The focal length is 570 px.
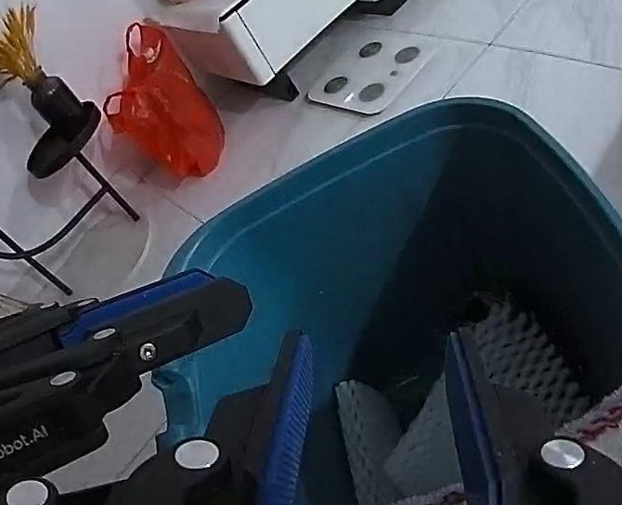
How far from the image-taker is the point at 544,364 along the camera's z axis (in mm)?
271

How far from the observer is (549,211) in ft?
0.753

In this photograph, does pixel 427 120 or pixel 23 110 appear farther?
pixel 23 110

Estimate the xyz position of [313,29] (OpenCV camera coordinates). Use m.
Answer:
(-0.002, -0.597, 1.455)

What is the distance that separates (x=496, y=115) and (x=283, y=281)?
0.472ft

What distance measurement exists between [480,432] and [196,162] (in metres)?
1.446

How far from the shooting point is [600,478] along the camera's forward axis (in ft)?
0.229

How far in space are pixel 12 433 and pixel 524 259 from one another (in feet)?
0.779

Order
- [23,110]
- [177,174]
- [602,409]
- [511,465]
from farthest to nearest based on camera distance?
1. [177,174]
2. [23,110]
3. [602,409]
4. [511,465]

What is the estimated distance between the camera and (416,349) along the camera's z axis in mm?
352

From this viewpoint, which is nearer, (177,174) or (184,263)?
(184,263)

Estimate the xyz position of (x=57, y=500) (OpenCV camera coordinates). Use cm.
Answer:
(-3.8, 3.7, 7.3)

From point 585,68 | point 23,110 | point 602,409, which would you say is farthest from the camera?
point 23,110

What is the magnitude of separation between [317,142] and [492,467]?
1.330 metres

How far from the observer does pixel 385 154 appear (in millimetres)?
273

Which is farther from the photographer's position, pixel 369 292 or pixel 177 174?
pixel 177 174

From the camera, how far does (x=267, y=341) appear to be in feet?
1.037

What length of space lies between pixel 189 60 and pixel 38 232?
0.637 m

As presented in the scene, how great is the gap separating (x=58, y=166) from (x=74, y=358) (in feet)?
4.305

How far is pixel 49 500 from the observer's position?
0.235 ft

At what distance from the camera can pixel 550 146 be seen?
0.214 metres

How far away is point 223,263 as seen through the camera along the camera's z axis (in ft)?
0.966

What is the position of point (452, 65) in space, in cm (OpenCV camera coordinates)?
(34.9, -46.5, 133.8)
